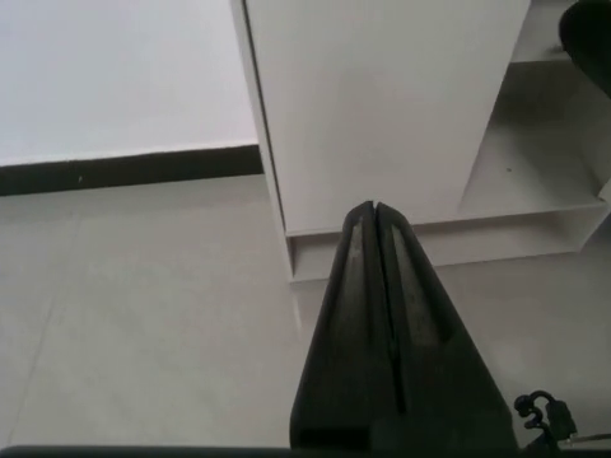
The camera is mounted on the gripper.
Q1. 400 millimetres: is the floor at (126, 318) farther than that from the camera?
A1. Yep.

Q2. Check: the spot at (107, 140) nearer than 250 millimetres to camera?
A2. Nope.

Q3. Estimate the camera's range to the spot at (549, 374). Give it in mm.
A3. 471 millimetres.

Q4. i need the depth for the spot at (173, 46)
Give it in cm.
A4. 52.8 centimetres.

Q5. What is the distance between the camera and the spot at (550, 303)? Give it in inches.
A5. 20.6 inches.

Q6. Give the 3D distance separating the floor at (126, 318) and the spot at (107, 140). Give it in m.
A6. 0.256 metres.

